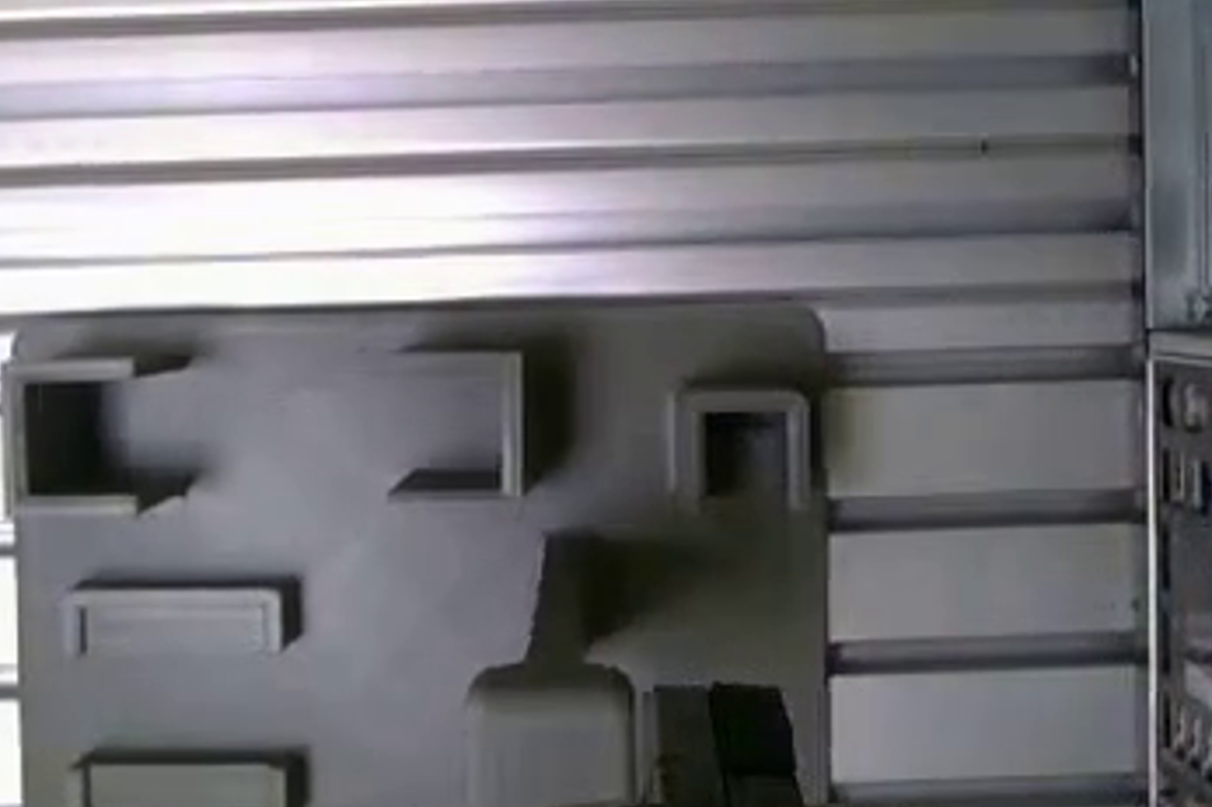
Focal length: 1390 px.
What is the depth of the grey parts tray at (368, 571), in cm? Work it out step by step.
True span ≈ 21.4 cm
Edges: (22, 645), (822, 611)
Apparent span = √((822 - 22)² + (645 - 611)²) = 801 px
Distance from the camera = focal length × true span / apparent span = 1390 × 21.4 / 801 = 37.1 cm
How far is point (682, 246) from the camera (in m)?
0.373
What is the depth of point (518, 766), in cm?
23.2
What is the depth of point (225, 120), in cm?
37.3
